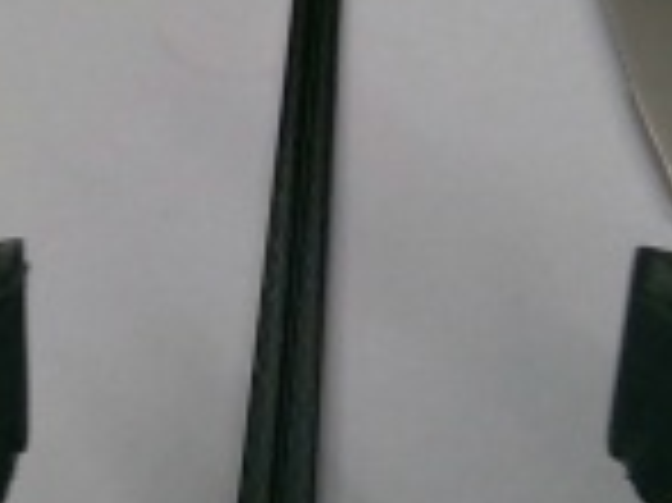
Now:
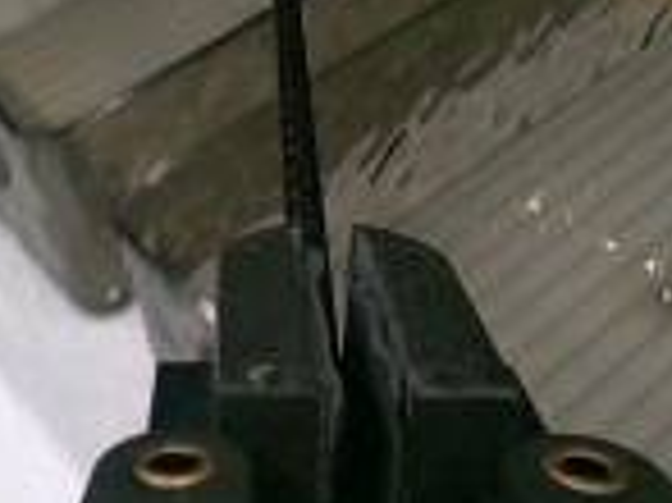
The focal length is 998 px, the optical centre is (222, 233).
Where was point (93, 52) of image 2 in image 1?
out of view
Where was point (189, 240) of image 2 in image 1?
out of view
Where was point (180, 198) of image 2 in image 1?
out of view
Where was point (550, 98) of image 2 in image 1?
out of view
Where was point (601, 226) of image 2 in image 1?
out of view
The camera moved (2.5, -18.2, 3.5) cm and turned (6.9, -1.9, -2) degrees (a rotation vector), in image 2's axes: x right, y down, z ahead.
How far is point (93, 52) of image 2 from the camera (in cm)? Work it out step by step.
Same point in image 1: out of view, so can't triangulate
Depth by eye ≈ 38.8 cm
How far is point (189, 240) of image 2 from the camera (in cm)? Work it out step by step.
Same point in image 1: out of view, so can't triangulate
Depth by eye ≈ 24.8 cm
